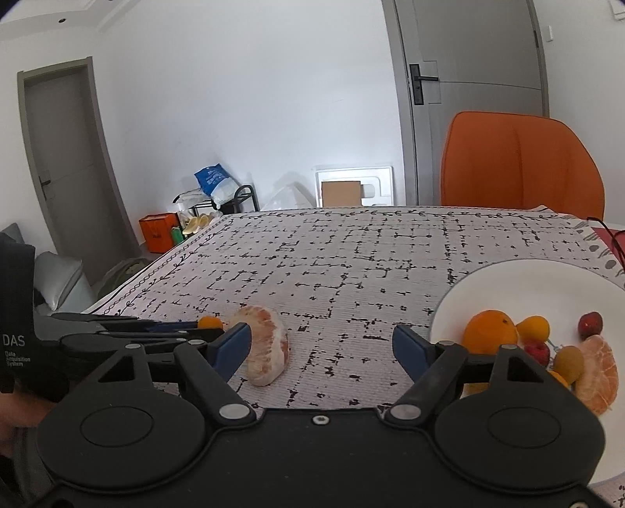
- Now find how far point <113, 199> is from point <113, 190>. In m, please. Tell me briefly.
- They're about 0.08 m apart.
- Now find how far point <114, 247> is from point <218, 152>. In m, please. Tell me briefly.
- They're about 1.38 m apart.
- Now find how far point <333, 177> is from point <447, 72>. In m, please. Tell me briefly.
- They're about 0.92 m apart.
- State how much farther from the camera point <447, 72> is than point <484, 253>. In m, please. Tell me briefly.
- About 0.90 m further away.
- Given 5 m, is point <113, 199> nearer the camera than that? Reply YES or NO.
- YES
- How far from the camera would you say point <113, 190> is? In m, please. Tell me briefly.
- It's about 2.08 m away.
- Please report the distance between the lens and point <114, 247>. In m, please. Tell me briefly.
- Roughly 2.19 m.
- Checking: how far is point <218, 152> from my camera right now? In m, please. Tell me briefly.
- 1.88 m.
